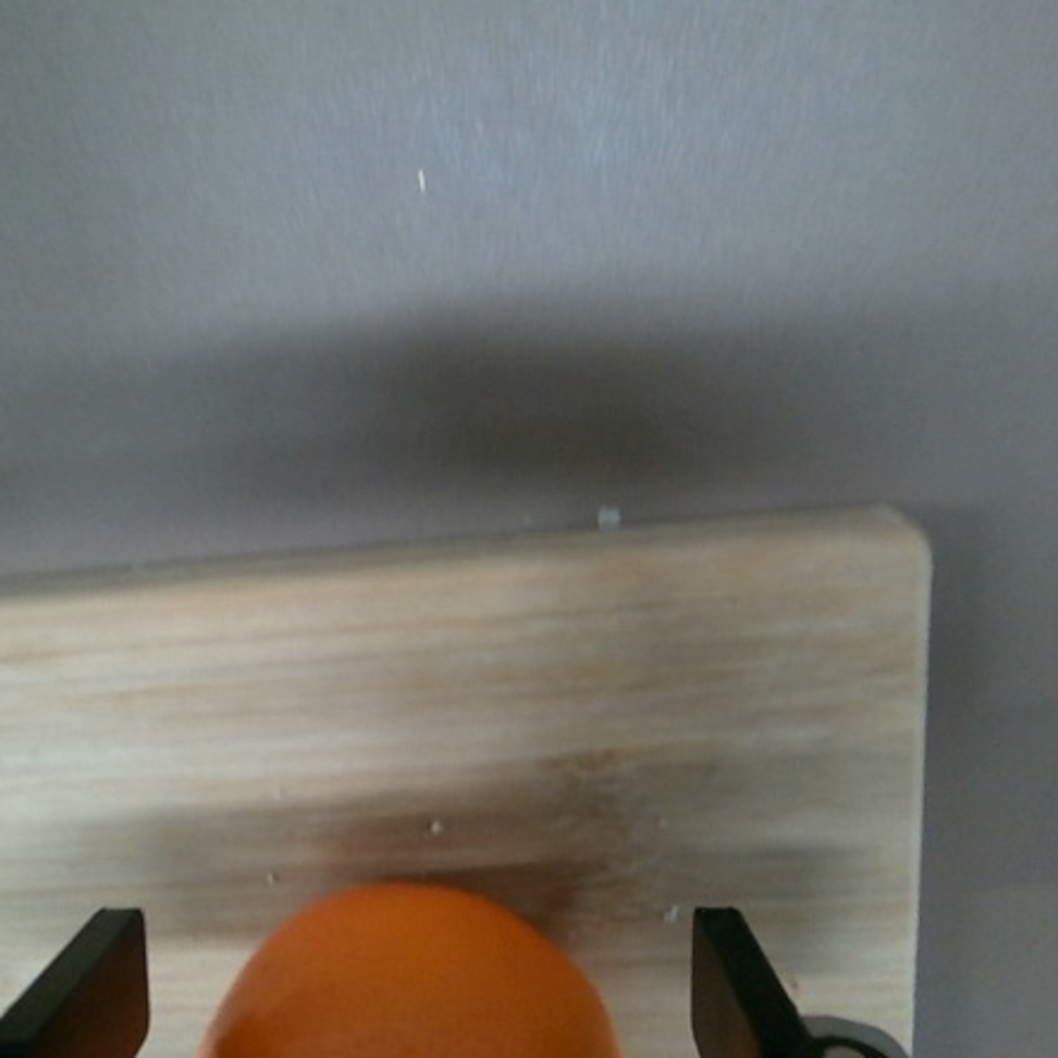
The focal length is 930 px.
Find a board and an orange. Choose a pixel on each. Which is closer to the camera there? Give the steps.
Board: pixel (619, 729), depth ~ 15.6 cm
Orange: pixel (407, 1011), depth ~ 13.1 cm
Comparison: 13.1 < 15.6
Answer: orange
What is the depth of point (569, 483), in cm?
15.8
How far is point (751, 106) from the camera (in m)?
0.138
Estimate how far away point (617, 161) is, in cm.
14.2
